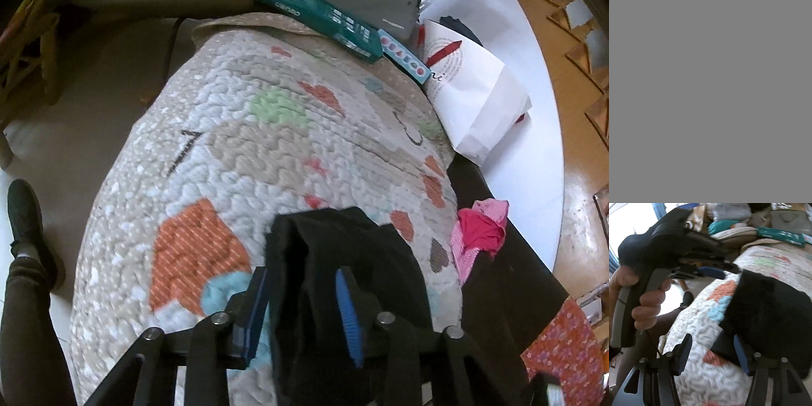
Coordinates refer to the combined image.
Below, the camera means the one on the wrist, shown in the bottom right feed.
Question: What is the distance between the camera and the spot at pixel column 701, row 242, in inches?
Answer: About 3.2 inches

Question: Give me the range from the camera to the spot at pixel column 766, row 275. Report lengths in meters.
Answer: About 0.255 meters

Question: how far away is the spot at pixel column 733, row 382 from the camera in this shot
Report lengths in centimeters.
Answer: About 11.5 centimeters

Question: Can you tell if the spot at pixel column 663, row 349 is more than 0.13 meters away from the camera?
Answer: Yes

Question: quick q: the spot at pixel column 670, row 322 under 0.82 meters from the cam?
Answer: Yes

